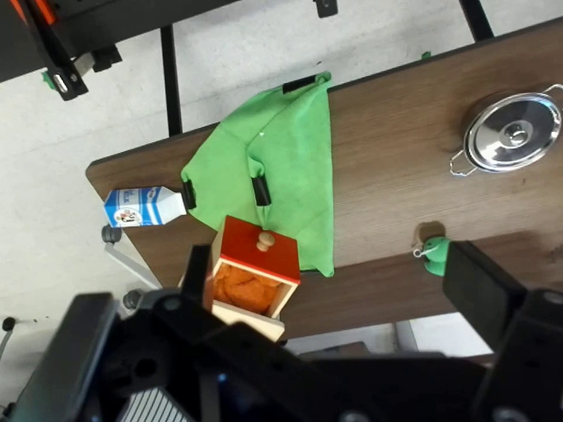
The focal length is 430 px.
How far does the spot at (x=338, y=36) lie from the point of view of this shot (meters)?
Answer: 1.141
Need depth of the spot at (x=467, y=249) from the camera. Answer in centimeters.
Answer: 15.4
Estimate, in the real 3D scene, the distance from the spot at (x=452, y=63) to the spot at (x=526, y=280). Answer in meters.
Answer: 0.390
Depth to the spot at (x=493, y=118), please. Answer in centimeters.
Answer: 49.8
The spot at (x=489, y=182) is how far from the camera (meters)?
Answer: 0.591
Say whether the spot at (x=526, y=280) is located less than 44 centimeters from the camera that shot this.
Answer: no
